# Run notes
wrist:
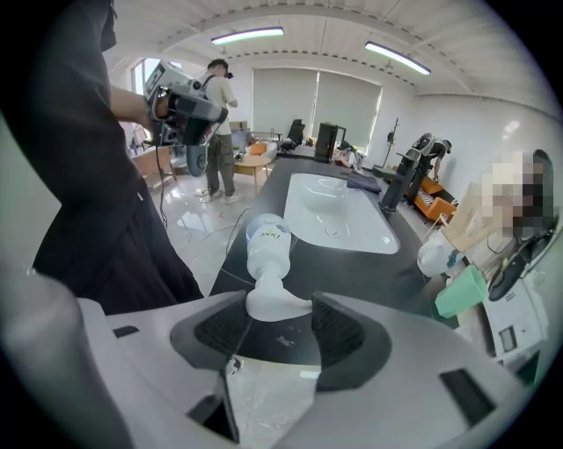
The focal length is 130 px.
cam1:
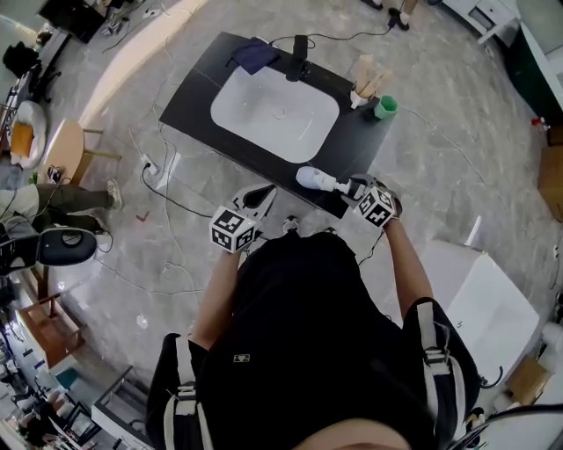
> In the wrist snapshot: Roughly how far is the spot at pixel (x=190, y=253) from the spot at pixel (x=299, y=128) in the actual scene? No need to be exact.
3.7 meters
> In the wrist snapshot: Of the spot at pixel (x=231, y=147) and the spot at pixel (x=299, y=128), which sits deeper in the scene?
the spot at pixel (x=299, y=128)
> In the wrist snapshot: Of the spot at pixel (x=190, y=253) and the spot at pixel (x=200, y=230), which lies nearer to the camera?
the spot at pixel (x=190, y=253)
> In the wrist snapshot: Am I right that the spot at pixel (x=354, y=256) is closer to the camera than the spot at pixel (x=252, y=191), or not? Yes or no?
yes
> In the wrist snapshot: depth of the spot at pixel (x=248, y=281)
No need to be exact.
0.2 meters
